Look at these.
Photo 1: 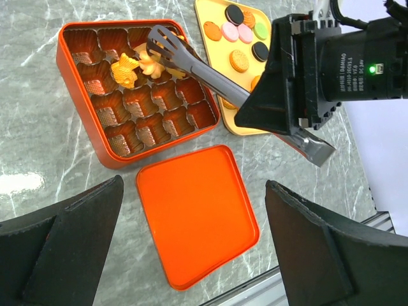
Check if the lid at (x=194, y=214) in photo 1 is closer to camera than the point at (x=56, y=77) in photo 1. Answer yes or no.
no
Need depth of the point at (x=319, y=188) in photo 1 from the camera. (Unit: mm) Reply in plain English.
It's about 588 mm away.
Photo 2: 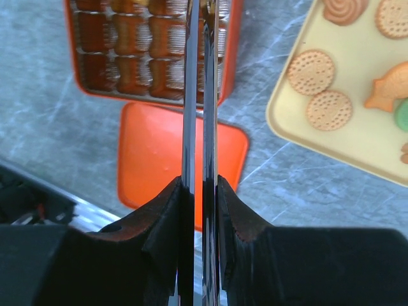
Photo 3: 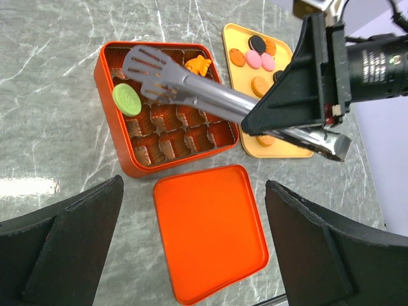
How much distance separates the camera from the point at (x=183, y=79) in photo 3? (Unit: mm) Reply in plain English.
275 mm.
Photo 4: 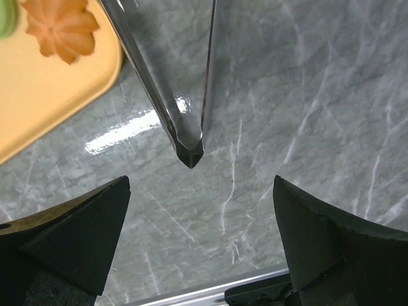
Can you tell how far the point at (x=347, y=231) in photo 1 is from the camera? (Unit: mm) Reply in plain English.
Looks like 75 mm.
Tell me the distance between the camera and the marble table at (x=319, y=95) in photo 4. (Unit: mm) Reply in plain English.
181 mm.
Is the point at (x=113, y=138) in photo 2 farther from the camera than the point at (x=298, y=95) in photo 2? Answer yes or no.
yes
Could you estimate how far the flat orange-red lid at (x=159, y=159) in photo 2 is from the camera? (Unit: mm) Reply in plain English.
Around 380 mm.
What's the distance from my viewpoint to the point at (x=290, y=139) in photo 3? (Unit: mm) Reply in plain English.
About 258 mm.
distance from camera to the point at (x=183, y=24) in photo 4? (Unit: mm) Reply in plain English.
Its depth is about 156 mm.
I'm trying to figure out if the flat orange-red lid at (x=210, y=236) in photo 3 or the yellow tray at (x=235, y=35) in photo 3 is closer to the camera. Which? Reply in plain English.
I'd say the flat orange-red lid.
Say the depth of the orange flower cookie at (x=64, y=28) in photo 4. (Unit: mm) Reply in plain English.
Roughly 147 mm from the viewpoint.
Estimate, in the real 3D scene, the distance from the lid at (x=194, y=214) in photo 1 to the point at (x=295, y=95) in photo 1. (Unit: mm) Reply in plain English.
My estimate is 244 mm.
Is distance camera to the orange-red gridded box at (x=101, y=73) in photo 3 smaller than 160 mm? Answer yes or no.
no
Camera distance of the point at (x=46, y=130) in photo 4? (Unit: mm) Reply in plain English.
The camera is 189 mm from the point at (x=46, y=130) in photo 4.
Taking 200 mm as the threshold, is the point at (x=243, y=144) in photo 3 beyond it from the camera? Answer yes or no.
yes
